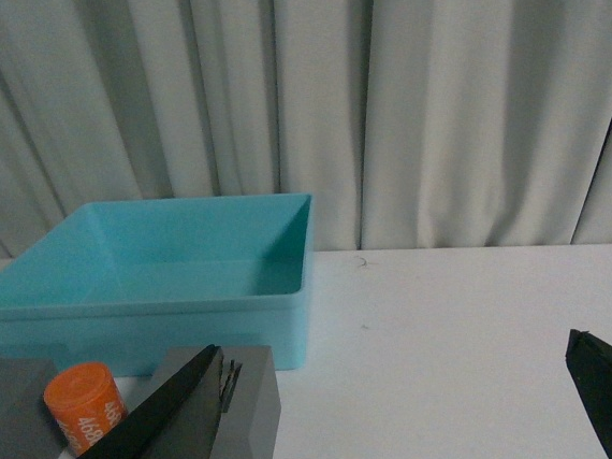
required TCP move to reach the cylinder = Left: 0.201 m, then down: 0.187 m, then forward: 0.138 m.
the square-recess cube left-right relation to gripper = Left.
